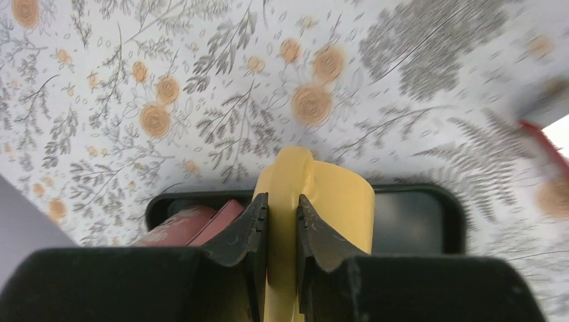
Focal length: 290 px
point (x=50, y=299) distance to camera = 3 cm
more distant of point (x=443, y=37) / point (x=198, y=79) = point (x=198, y=79)
farther item, point (x=34, y=60) vs point (x=378, y=166) = point (x=34, y=60)
